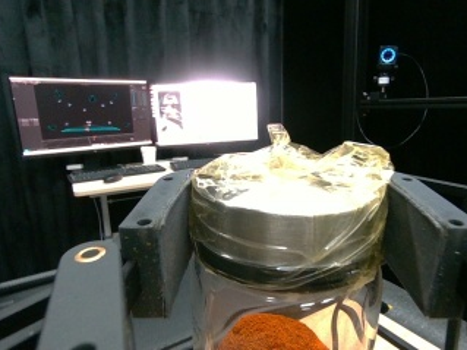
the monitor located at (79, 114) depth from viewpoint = 5 ft.
